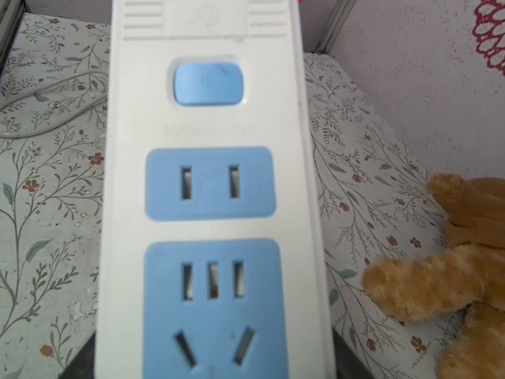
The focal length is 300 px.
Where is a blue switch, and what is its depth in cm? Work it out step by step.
Position in the image: (207, 84)
Edges: (173, 83), (242, 83)
Size in the image = 242 − 173 = 69 px
Real size ≈ 2.0 cm
Depth = focal length × real size / size in the image = 300 × 2.0 / 69 = 8.7 cm
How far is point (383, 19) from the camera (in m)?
0.69
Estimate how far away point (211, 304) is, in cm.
7.4
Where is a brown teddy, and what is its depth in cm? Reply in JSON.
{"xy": [500, 269], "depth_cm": 31.5}
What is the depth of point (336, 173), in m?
0.49
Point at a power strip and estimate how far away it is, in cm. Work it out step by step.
Position in the image: (216, 350)
Edges: (104, 208), (316, 205)
Size in the image = √((316 − 104)² + (208 − 205)²) = 212 px
Real size ≈ 5.6 cm
Depth = focal length × real size / size in the image = 300 × 5.6 / 212 = 7.9 cm
